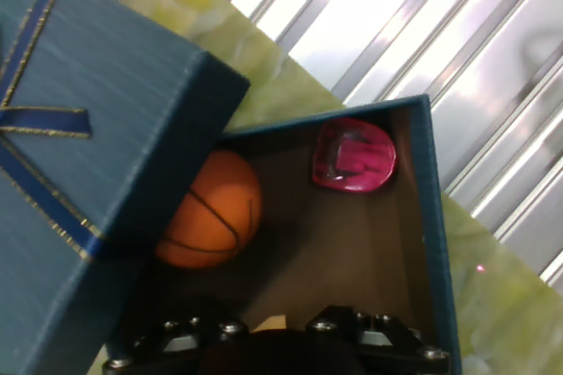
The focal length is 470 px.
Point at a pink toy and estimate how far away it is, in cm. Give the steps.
Position in the image: (356, 151)
Endpoints: (316, 148), (395, 164)
Apparent size = sqrt((395 - 316)^2 + (164 - 148)^2) = 81 px
Physical size: about 4.0 cm
Distance = focal length * physical size / apparent size = 470 * 4.0 / 81 = 23.2 cm
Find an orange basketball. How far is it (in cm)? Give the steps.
Position in the image: (214, 224)
Endpoints: (189, 268), (248, 164)
Apparent size = sqrt((248 - 189)^2 + (268 - 164)^2) = 120 px
Physical size: about 5.3 cm
Distance = focal length * physical size / apparent size = 470 * 5.3 / 120 = 20.8 cm
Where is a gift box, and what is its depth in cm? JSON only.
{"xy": [89, 123], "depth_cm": 16.3}
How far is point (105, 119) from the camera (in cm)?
16.0
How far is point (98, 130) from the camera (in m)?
0.161
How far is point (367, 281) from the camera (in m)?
0.238
